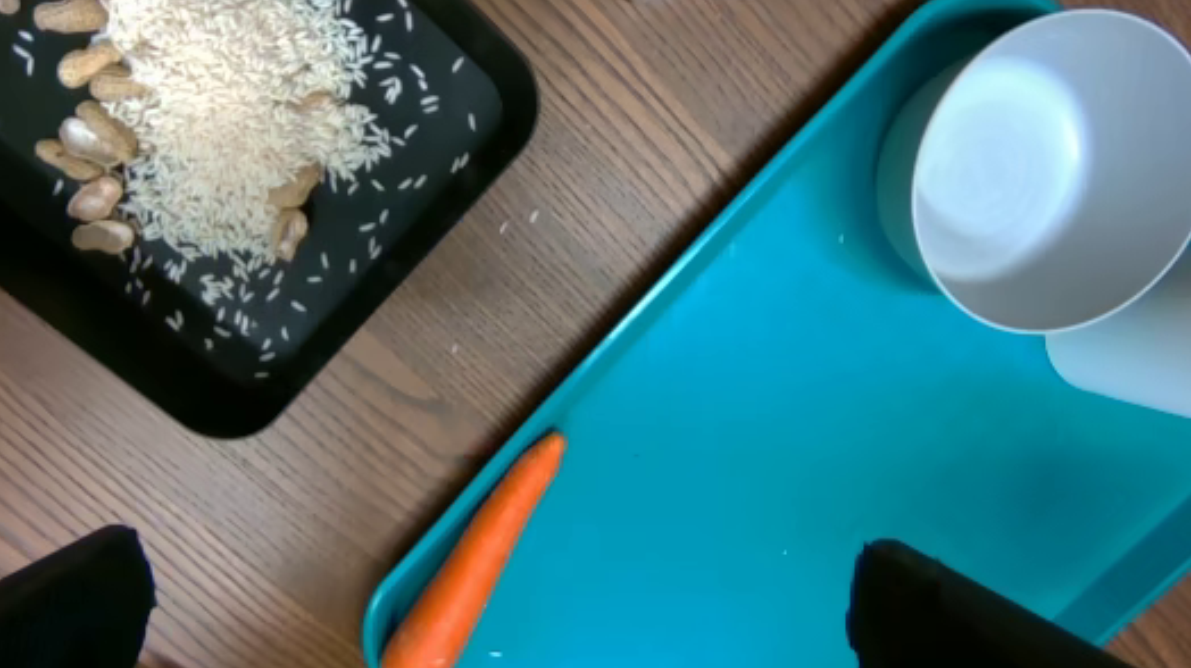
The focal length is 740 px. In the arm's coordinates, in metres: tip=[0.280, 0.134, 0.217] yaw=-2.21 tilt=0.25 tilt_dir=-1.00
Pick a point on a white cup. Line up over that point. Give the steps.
White cup: pixel (1048, 157)
Going straight down, the gripper lands at: (451, 269)
Offset right in the picture ≈ 0.257 m
Offset up in the picture ≈ 0.049 m
Picture right, in the arm's axes = (cos(yaw), sin(yaw)) = (cos(-2.21), sin(-2.21)) = (-0.597, -0.803)
Picture up, in the arm's axes = (-sin(yaw), cos(yaw)) = (0.803, -0.597)
Move = offset right * picture right + offset up * picture up = 0.257 * (-0.597, -0.803) + 0.049 * (0.803, -0.597) = (-0.114, -0.236) m
New position = tip + move = (0.280, 0.134) + (-0.114, -0.236) = (0.166, -0.102) m
Distance to move = sqrt((-0.114)^2 + (-0.236)^2) = 0.262 m
Lined up to begin with (within 0.02 m)? 0.262 >= 0.02, so no
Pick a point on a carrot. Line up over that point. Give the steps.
Carrot: pixel (426, 644)
Going straight down, the gripper lands at: (451, 269)
Offset right in the picture ≈ -0.013 m
Offset up in the picture ≈ -0.160 m
Picture right, in the arm's axes = (cos(yaw), sin(yaw)) = (cos(-2.21), sin(-2.21)) = (-0.597, -0.803)
Picture up, in the arm's axes = (-sin(yaw), cos(yaw)) = (0.803, -0.597)
Move = offset right * picture right + offset up * picture up = -0.013 * (-0.597, -0.803) + (-0.160) * (0.803, -0.597) = (-0.121, 0.106) m
New position = tip + move = (0.280, 0.134) + (-0.121, 0.106) = (0.159, 0.240) m
Distance to move = sqrt((-0.121)^2 + 0.106^2) = 0.161 m
Lined up to begin with (within 0.02 m)? 0.161 >= 0.02, so no
